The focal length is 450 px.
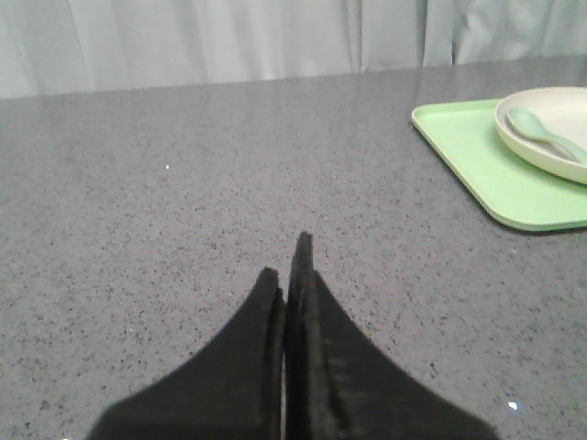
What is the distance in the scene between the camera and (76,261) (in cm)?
38.1

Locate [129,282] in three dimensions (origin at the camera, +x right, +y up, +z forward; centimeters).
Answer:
(-13.0, -6.6, 35.7)

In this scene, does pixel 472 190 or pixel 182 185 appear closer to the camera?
pixel 472 190

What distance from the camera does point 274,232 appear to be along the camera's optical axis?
0.405 m

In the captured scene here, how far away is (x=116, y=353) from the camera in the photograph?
300 mm

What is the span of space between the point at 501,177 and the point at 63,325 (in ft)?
1.384

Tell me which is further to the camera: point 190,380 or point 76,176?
point 76,176

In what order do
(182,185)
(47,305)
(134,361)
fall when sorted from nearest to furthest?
(134,361), (47,305), (182,185)

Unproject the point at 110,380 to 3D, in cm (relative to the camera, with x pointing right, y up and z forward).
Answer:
(-11.4, -11.3, 28.2)

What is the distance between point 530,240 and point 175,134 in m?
0.430

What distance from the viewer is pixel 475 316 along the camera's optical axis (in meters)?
0.315

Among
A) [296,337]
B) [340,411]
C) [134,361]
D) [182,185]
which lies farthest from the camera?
[182,185]

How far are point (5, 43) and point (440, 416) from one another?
819mm

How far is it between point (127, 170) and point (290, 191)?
19.4 centimetres

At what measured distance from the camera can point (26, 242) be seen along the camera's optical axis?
0.408m

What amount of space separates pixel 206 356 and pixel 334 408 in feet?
0.080

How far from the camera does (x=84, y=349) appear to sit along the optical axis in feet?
0.994

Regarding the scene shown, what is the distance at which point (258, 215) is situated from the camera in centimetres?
42.7

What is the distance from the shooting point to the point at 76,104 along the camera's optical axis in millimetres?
704

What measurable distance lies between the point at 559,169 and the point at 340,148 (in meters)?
0.226

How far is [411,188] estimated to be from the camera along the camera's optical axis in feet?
1.507

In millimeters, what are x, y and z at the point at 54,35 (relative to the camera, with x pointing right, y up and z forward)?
(-364, 250, 689)

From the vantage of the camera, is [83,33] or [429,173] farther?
[83,33]
